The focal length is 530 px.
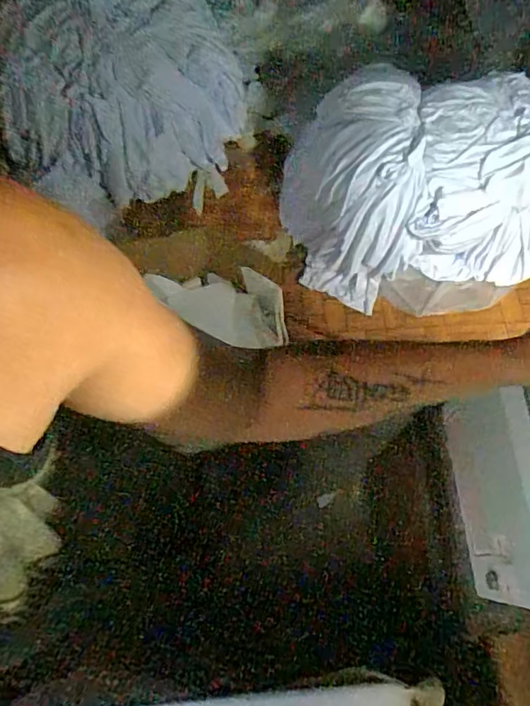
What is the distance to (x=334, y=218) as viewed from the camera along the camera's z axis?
4.910 feet

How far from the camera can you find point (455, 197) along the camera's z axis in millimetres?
1360

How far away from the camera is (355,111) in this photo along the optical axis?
1523mm

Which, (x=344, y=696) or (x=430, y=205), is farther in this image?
(x=430, y=205)

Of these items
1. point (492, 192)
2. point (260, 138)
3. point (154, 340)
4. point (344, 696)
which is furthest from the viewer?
point (260, 138)

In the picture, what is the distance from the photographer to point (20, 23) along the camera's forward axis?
1334 millimetres

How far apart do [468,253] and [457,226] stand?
6.36 inches

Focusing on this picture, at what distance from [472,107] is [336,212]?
1.452 ft

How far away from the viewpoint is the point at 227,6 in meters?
1.973

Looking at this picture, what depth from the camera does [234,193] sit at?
5.635ft

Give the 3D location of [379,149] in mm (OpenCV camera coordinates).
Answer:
(307, -548, 1380)

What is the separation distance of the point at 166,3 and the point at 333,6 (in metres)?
0.692

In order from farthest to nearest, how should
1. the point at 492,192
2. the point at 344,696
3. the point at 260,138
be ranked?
the point at 260,138
the point at 492,192
the point at 344,696

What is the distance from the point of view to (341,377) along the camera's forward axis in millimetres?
410

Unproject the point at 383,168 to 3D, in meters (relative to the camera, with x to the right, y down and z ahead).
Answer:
(0.315, -0.490, 1.365)

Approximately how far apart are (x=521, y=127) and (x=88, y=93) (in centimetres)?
114.9

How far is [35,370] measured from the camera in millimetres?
236

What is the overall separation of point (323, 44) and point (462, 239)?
2.949 feet

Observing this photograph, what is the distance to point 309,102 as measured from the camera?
5.826 ft

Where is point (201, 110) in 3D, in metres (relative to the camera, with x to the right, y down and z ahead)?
(-0.189, -0.729, 1.551)

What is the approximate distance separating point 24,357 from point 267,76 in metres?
1.908

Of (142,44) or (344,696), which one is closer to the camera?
(344,696)

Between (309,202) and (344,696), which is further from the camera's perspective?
(309,202)
